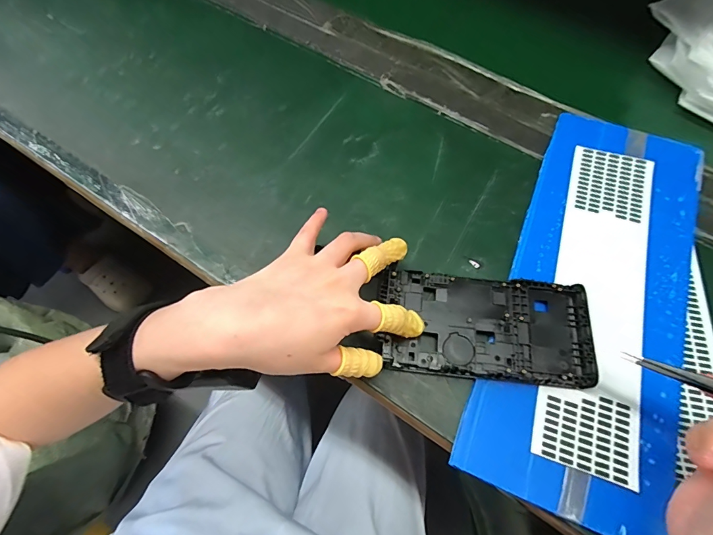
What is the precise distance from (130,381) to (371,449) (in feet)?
1.106

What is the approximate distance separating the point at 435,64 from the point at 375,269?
282 millimetres

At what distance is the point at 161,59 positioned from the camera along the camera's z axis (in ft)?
1.368

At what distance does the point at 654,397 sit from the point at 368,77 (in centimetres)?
37.6

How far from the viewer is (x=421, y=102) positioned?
397 mm

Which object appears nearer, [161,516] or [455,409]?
[455,409]

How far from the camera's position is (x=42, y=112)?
15.63 inches

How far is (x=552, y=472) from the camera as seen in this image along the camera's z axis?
0.827ft

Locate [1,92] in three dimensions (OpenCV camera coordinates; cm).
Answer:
(-36.9, -18.2, 40.6)

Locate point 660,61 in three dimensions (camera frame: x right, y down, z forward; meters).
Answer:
(0.325, -0.220, 0.418)

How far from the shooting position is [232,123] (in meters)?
0.380

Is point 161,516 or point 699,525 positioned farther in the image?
point 161,516

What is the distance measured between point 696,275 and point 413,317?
246 mm

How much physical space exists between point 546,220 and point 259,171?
10.07 inches

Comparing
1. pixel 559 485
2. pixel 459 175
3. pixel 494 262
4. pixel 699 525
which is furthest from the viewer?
pixel 459 175

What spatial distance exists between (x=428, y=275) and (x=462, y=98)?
0.687ft

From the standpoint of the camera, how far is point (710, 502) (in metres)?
0.195

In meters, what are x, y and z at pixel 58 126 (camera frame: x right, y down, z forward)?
(-0.296, -0.140, 0.388)

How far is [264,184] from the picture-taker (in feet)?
1.148

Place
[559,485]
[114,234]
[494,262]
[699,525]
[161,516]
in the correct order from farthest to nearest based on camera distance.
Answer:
[114,234] > [161,516] > [494,262] > [559,485] > [699,525]

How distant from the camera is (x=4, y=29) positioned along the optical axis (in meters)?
0.435

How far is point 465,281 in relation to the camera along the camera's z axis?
304 mm

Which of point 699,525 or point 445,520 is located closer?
point 699,525
